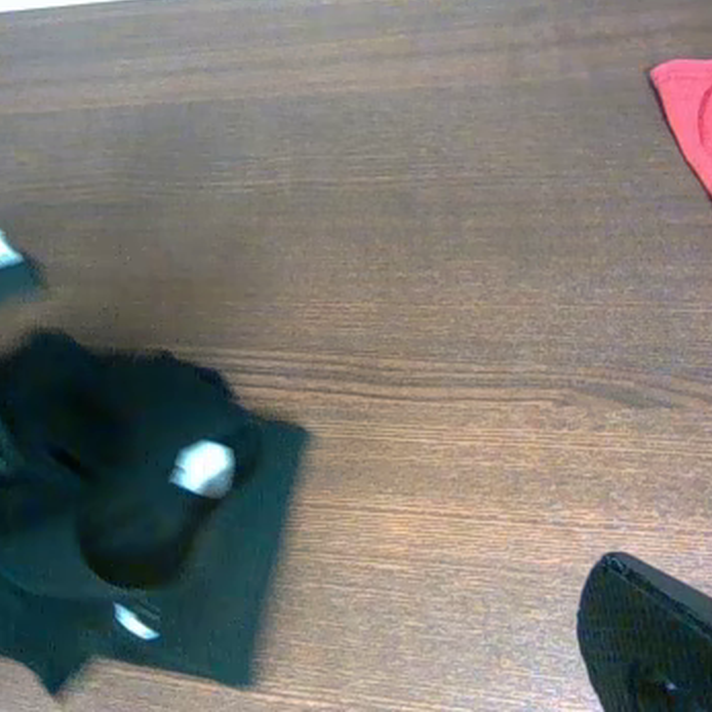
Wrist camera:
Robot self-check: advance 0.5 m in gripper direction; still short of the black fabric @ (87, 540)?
No.
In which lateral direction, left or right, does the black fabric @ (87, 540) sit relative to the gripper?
Left.
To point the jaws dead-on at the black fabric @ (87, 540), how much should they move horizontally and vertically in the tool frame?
Left: 0.108 m, down: 0.193 m.
